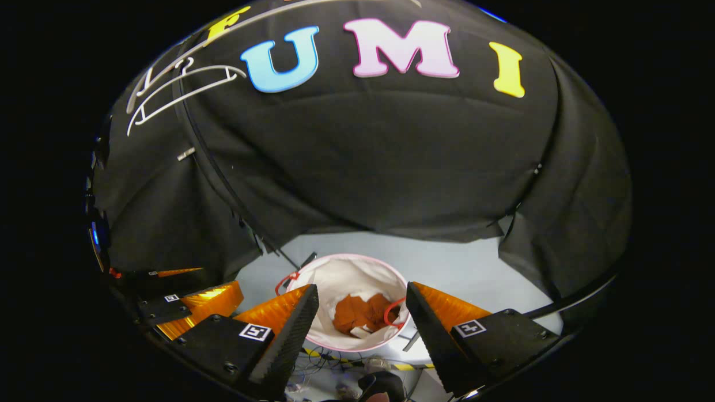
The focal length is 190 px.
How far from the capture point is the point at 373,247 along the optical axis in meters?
1.10

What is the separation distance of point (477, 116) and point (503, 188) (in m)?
0.44

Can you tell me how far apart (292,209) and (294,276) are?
57.8cm

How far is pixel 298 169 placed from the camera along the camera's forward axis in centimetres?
77.7

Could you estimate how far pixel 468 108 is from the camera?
49.7 cm

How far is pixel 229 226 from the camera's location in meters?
0.97

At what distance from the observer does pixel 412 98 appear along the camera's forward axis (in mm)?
512

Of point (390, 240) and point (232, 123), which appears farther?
point (390, 240)

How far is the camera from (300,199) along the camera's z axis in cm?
95.3

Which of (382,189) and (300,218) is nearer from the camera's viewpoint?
(382,189)

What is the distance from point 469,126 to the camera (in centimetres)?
54.4

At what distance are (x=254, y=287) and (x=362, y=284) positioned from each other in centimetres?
92.6

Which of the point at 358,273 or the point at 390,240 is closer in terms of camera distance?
the point at 358,273

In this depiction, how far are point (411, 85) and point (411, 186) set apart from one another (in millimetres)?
477

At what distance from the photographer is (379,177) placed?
0.77 metres

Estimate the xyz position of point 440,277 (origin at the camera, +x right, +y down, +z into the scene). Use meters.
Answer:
(0.449, 0.469, 0.848)

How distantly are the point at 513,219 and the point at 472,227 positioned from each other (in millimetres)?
269

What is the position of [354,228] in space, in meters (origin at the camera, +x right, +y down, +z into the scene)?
(-0.019, 0.200, 1.179)

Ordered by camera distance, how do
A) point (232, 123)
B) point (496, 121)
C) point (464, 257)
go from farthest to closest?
point (464, 257) > point (232, 123) > point (496, 121)

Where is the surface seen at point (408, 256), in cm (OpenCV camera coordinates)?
(29.4, 36.1, 99.9)

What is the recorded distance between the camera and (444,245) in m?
0.98

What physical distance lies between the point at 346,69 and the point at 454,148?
1.675 ft

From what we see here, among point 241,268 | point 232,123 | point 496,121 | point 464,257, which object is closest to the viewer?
point 496,121
